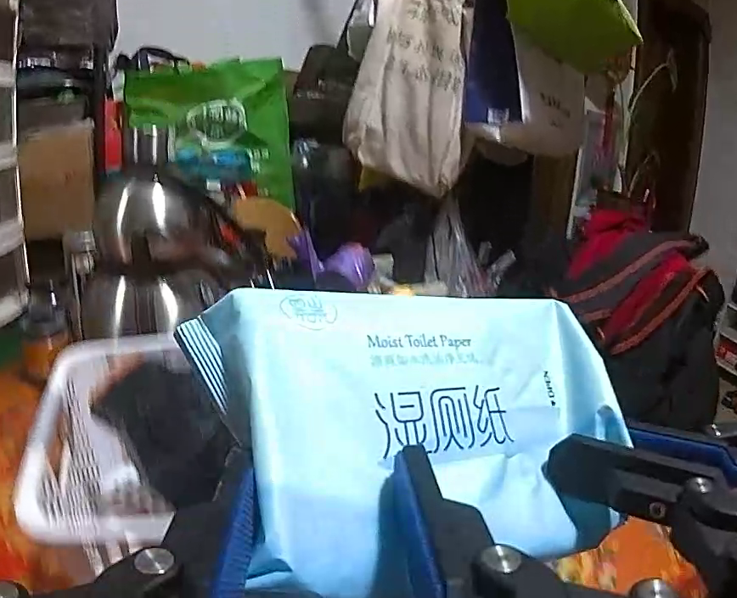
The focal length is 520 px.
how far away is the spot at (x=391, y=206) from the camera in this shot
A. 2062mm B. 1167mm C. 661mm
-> B
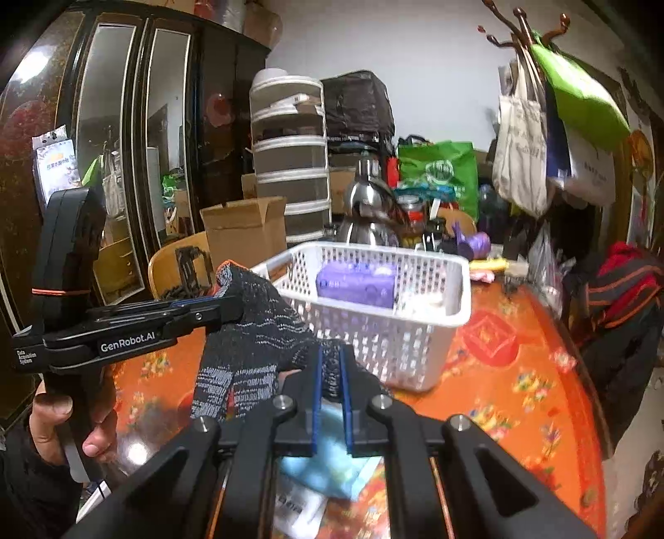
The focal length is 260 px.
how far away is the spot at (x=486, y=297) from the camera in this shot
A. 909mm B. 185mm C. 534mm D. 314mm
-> D
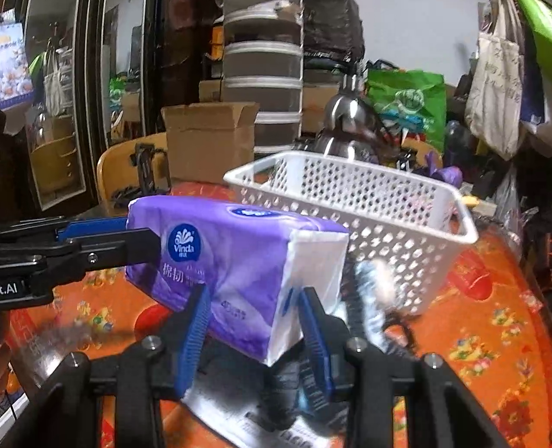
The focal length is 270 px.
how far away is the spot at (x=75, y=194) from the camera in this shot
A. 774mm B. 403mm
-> A
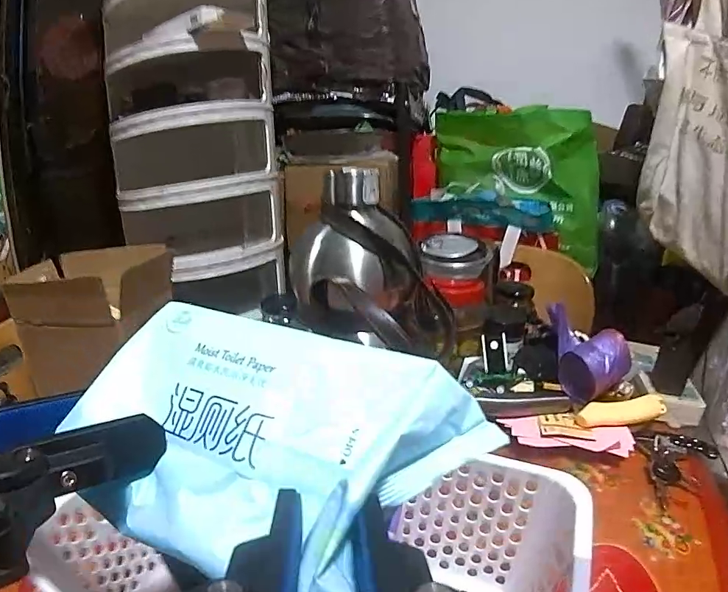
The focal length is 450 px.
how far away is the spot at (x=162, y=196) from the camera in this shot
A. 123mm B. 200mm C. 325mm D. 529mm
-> D
